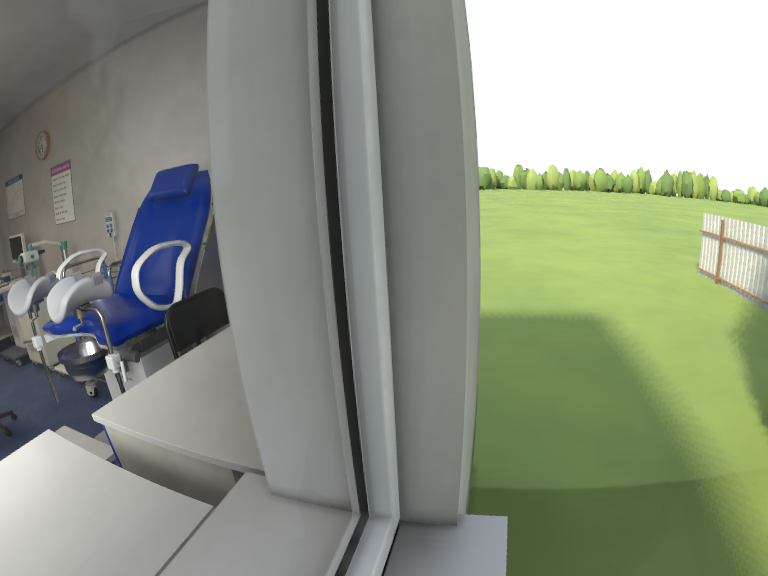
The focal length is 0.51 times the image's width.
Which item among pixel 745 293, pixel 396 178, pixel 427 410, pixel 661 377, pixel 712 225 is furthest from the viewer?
pixel 712 225

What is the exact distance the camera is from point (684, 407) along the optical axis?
9.459ft

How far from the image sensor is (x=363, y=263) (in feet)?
1.391

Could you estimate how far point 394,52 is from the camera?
0.397m

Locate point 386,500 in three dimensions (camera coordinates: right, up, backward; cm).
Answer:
(0.4, -31.0, -51.2)

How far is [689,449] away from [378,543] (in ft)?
10.754

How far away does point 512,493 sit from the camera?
2346mm

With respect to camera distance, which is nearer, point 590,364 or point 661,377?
point 661,377

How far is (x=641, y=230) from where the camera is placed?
15.114 meters

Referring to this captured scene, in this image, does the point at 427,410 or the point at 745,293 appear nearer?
the point at 427,410

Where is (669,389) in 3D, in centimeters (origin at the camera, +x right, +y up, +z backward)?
(298.3, -106.1, -323.3)

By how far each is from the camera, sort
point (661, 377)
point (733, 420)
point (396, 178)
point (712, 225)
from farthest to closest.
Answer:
point (712, 225) > point (661, 377) > point (733, 420) > point (396, 178)

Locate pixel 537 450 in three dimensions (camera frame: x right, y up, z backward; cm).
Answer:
(121.9, -129.0, -275.9)

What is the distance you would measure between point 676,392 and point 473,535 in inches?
155.56

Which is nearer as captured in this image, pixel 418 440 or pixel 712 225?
pixel 418 440

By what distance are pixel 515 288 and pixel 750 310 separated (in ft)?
15.642

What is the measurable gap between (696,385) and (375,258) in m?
4.496

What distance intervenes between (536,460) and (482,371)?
157.0cm

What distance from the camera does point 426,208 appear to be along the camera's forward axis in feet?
1.439

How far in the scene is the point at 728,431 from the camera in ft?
7.771

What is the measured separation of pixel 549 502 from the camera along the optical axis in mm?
2200

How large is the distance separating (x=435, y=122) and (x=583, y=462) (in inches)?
117.66

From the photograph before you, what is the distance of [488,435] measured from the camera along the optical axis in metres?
3.038
